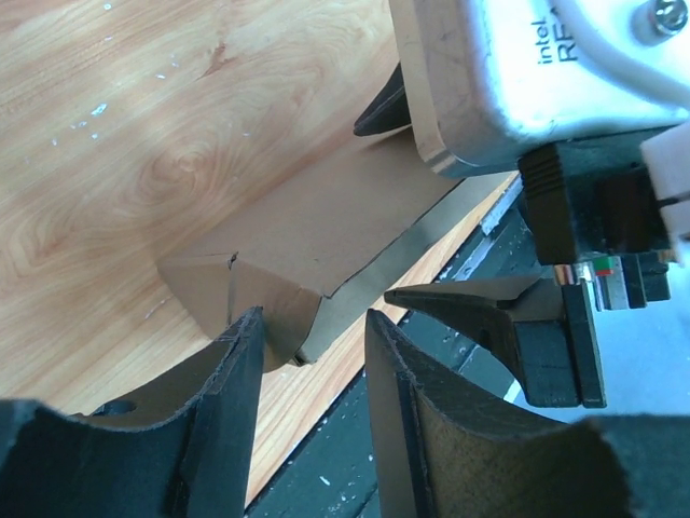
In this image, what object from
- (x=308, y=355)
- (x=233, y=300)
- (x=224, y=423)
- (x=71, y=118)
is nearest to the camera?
(x=224, y=423)

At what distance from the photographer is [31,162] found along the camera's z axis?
0.204 metres

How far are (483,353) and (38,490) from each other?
36.6cm

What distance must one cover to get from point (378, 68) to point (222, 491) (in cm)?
30.9

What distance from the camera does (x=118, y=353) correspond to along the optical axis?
0.724ft

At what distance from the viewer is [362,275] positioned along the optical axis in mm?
147

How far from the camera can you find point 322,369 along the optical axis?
28.9 cm

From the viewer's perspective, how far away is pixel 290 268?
0.152 metres

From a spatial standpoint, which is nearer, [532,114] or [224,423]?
[224,423]

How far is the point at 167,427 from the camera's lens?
0.054 metres

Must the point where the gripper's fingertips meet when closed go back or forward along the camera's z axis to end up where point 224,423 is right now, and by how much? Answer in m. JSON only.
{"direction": "back", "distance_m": 0.069}

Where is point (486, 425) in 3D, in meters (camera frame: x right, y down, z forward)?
(0.020, 0.023, 0.066)

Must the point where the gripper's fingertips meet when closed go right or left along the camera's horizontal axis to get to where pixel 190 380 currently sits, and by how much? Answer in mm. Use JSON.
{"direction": "left", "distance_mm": 19}

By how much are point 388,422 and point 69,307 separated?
7.02 inches

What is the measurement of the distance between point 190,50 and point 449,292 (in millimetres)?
192

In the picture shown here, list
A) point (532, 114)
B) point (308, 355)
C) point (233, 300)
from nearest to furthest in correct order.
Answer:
point (532, 114)
point (308, 355)
point (233, 300)

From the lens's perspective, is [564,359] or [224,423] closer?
[224,423]

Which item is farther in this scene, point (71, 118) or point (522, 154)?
point (71, 118)

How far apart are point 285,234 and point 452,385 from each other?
0.103 m

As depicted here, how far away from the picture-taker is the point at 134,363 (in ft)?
0.738

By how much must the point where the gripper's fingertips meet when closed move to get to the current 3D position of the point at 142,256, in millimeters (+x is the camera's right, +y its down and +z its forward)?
(-92, -20, 81)

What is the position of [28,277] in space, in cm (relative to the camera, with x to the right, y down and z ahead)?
(-14.3, 0.9, 20.1)

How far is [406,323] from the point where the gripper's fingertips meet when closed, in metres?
0.192

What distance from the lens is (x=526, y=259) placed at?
0.412 metres

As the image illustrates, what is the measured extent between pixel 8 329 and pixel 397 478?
0.627ft

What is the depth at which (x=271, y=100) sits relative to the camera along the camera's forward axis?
0.279 metres

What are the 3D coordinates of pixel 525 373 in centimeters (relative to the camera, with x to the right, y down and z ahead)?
(4.8, 3.1, 12.7)
